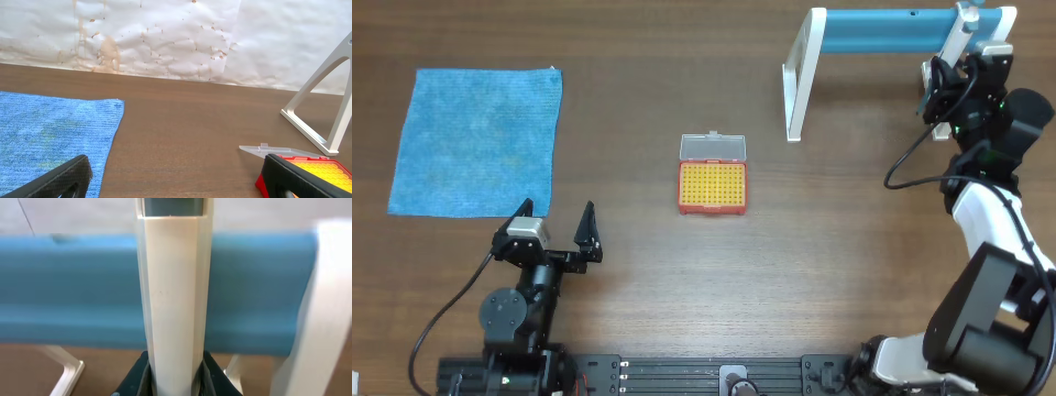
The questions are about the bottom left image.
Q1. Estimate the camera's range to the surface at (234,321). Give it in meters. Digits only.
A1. 0.102

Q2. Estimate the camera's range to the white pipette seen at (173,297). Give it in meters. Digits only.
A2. 0.061

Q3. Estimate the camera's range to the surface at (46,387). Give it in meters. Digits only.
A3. 0.322

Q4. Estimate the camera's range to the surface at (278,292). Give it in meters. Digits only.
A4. 0.090

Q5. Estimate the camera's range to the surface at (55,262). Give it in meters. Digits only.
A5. 0.103

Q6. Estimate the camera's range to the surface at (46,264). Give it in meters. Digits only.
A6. 0.104

